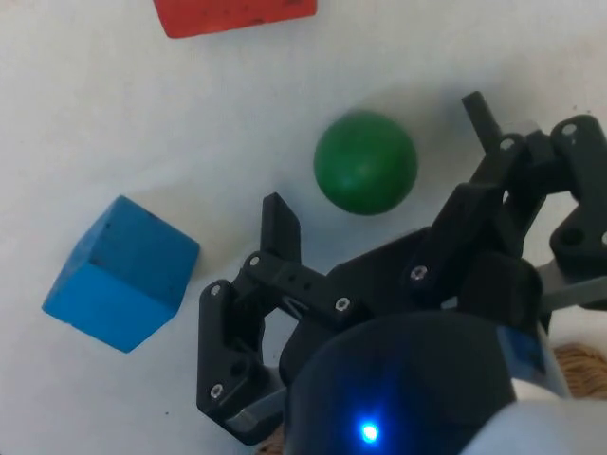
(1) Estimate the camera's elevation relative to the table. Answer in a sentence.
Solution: The camera is 8.9 in above the table.
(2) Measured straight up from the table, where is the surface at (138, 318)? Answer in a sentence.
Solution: The surface at (138, 318) is 2.0 in above the table.
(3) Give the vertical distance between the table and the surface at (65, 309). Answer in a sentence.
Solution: Measured up from the table, the surface at (65, 309) is at 2.0 in.
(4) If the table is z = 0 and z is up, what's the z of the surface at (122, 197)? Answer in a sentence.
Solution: Measured up from the table, the surface at (122, 197) is at 0.0 in.
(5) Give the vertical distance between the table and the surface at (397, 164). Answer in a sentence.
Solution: The surface at (397, 164) is 1.4 in above the table.
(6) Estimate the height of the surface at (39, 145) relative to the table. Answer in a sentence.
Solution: Measured up from the table, the surface at (39, 145) is at 0.0 in.
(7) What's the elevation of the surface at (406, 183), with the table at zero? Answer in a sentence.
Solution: Measured up from the table, the surface at (406, 183) is at 1.4 in.
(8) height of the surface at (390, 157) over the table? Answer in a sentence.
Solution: The surface at (390, 157) is 1.4 in above the table.
